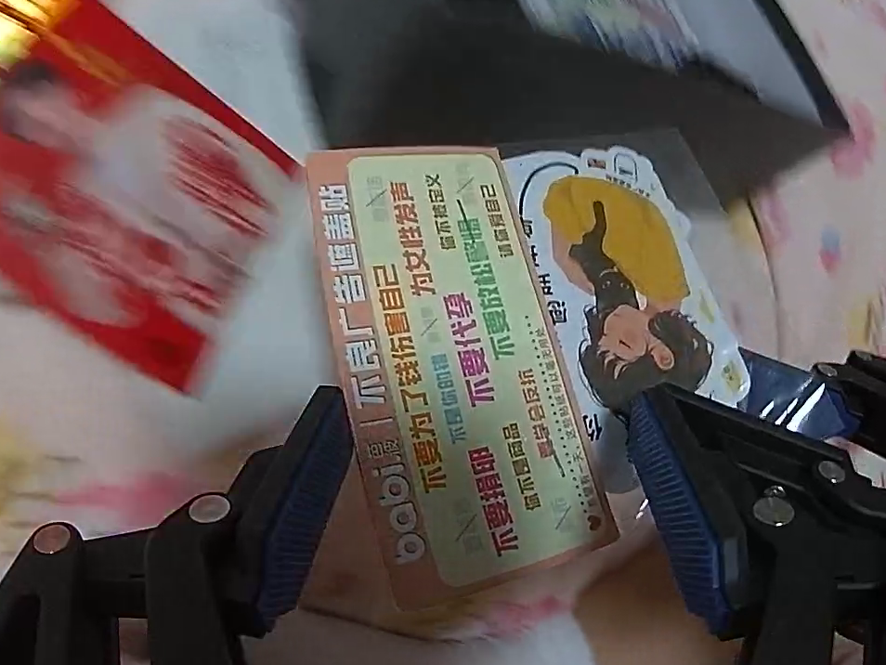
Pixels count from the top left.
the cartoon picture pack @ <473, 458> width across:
4.6 cm
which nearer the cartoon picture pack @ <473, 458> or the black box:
The cartoon picture pack
